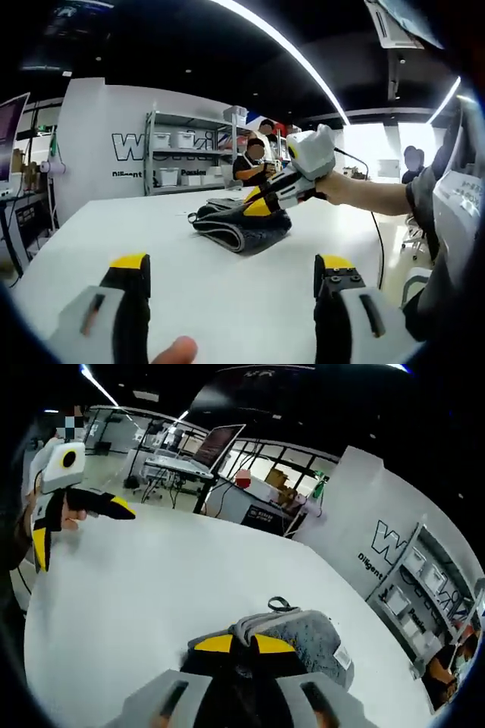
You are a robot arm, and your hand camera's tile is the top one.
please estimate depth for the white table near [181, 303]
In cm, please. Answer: Looks like 14.1 cm.
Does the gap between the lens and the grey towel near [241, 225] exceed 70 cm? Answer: No.
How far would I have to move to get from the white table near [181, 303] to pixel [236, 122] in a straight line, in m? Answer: They're about 3.309 m apart.
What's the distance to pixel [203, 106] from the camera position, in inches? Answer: About 134.0 in from the camera.
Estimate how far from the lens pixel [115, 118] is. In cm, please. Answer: I'd say 198.2 cm.
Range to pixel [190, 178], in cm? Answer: It's roughly 260.0 cm from the lens.
